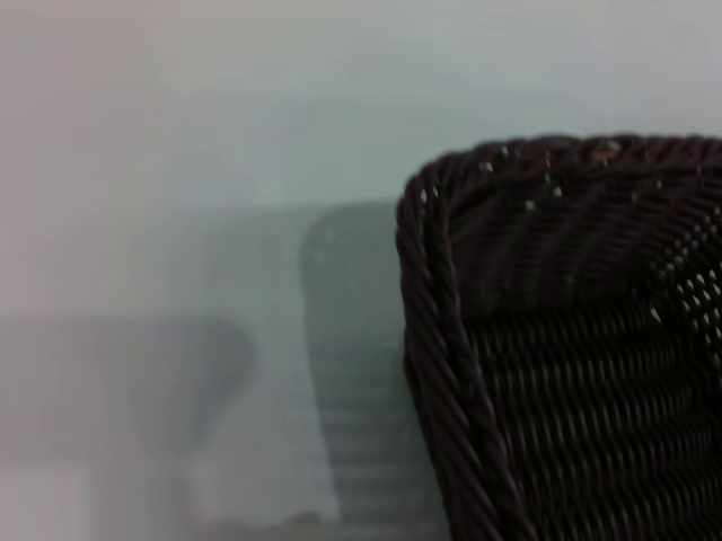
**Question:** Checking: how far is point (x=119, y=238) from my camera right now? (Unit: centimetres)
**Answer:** approximately 31.8 cm

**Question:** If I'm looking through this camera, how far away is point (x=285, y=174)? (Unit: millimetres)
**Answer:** approximately 360 mm

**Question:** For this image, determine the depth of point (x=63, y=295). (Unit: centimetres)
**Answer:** approximately 30.0 cm

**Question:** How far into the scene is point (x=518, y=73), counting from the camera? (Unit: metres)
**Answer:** approximately 0.441 m

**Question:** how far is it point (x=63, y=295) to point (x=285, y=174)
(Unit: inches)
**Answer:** approximately 4.9 in

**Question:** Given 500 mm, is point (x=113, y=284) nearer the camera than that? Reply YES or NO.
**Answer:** YES

